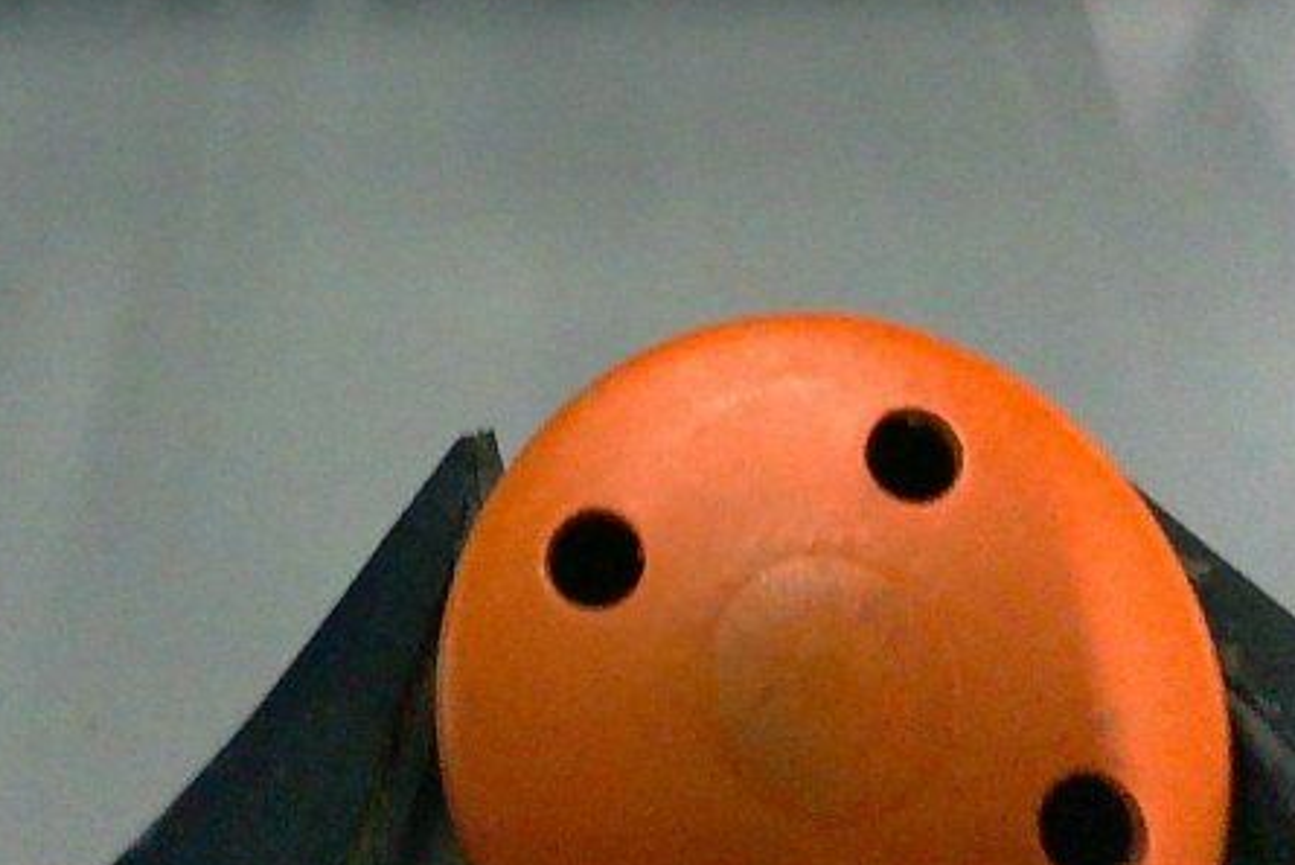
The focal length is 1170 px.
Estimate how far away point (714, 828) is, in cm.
6.4
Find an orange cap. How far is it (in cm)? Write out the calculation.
Pixel: (827, 650)
Opposite edges: (446, 630), (1206, 630)
Size in the image = 1206 - 446 = 760 px
Real size ≈ 4.5 cm
Distance = focal length × real size / size in the image = 1170 × 4.5 / 760 = 6.9 cm
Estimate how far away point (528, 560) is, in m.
0.07
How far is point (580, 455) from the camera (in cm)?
7.3
